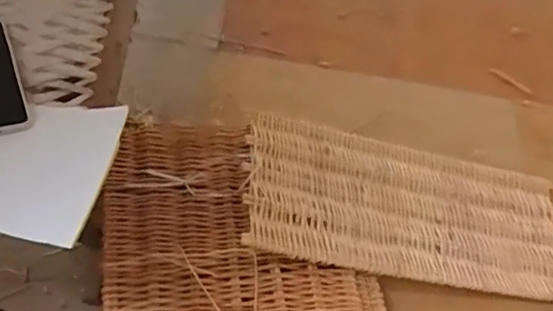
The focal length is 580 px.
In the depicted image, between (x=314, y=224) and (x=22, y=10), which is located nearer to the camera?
(x=22, y=10)

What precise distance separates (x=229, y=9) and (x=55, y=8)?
50.4 cm

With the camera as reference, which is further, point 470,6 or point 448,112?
point 470,6

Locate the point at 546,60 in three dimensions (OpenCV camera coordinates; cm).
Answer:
(53.8, -18.8, 121.9)

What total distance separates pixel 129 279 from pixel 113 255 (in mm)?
42

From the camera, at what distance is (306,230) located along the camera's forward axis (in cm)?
80.2

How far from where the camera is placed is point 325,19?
44.10 inches

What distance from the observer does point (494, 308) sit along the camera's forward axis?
0.866 m

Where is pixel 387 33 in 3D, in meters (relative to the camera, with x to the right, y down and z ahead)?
(0.209, -0.232, 1.134)

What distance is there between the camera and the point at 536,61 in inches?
47.71

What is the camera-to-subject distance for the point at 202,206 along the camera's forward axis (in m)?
0.817

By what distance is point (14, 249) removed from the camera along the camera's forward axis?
80.3cm

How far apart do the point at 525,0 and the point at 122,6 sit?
36.03 inches

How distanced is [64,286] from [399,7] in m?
0.803

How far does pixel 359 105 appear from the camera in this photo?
1.055 meters

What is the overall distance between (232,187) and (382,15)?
1.690ft

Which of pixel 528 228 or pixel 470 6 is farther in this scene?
pixel 470 6

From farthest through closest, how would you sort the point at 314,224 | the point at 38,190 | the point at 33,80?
the point at 314,224
the point at 33,80
the point at 38,190

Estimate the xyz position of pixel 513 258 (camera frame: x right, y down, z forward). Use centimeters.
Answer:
(36.1, 15.8, 91.6)

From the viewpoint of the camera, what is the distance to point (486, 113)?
3.705ft

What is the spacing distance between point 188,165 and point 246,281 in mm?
199

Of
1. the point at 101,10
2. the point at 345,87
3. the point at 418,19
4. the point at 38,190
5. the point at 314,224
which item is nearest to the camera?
the point at 38,190

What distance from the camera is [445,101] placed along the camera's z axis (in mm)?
1109
